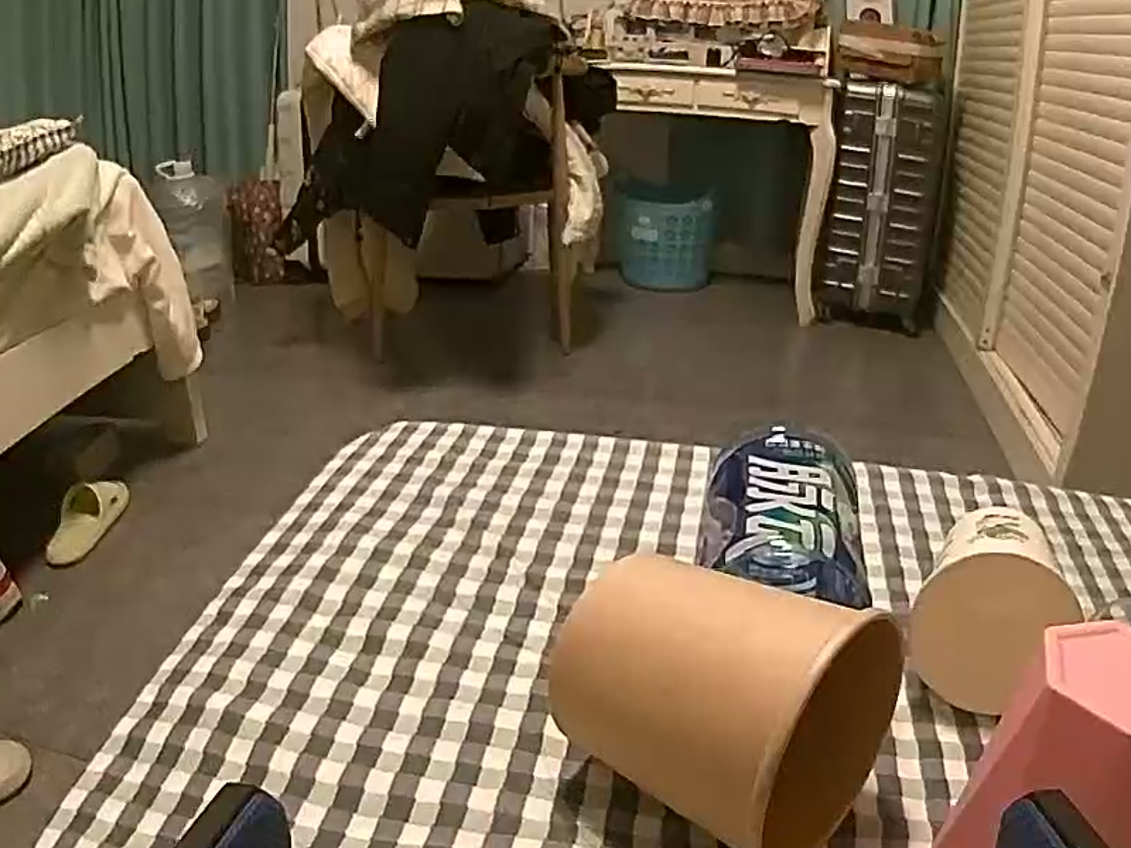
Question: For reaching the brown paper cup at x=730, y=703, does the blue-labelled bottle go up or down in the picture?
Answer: down

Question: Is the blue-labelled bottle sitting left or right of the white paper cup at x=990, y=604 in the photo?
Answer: left

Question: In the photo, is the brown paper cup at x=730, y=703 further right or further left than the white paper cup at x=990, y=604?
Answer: left

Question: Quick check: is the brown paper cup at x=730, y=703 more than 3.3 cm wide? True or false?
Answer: true

